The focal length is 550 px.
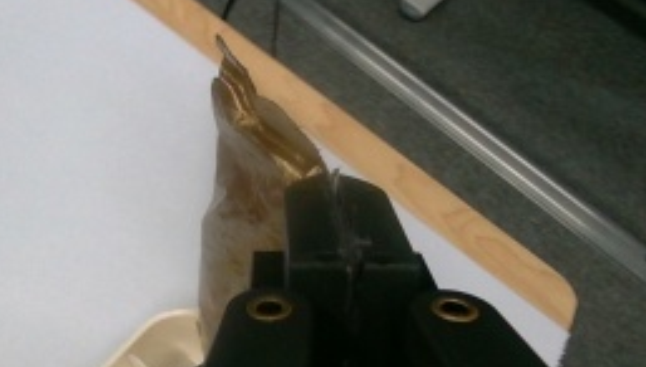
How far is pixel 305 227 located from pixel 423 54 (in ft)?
4.512

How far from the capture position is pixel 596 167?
1.349 m

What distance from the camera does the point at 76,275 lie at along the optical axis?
32.1 centimetres

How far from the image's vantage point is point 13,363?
290 millimetres

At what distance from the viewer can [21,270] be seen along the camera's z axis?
31.4cm

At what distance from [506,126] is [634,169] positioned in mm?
324

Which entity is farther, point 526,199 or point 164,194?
point 526,199

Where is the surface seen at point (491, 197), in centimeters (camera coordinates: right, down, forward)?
(37.0, 3.2, 124.8)

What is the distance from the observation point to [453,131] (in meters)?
1.310

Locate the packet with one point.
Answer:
[247,164]

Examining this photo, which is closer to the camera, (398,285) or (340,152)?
(398,285)

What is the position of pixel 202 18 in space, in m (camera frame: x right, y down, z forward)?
(-0.105, -0.142, 0.467)

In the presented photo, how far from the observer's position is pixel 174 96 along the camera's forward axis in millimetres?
400

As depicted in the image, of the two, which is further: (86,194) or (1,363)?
(86,194)

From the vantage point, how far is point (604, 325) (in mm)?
1160

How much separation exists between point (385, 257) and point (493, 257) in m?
0.347

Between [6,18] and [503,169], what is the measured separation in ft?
3.629

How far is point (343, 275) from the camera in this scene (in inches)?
3.20
